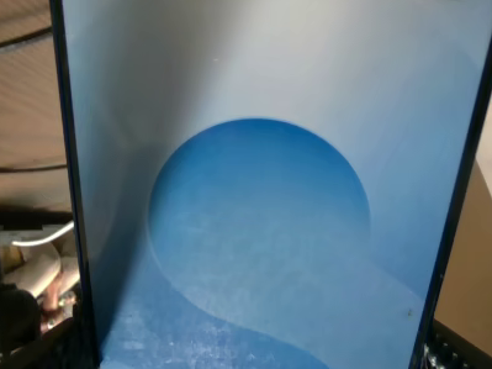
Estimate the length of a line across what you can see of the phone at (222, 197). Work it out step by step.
Real size ≈ 7.5 cm
Edges: (72, 197), (463, 197)
Apparent size = 463 - 72 = 391 px
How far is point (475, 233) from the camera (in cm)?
85.7
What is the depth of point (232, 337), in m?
0.087
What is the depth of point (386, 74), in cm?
6.7
